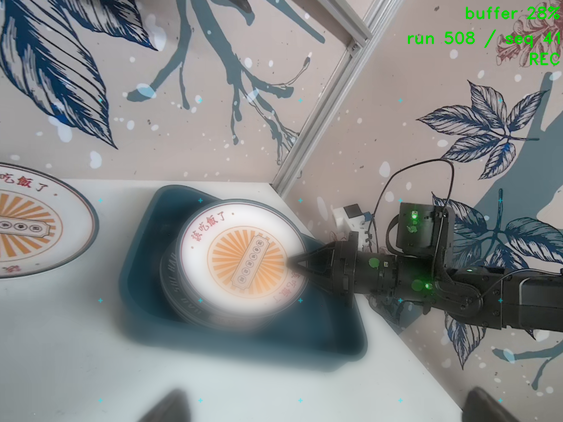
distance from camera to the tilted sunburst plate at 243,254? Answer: around 41.3cm
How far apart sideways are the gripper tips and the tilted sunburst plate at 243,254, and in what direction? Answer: left by 11.3cm
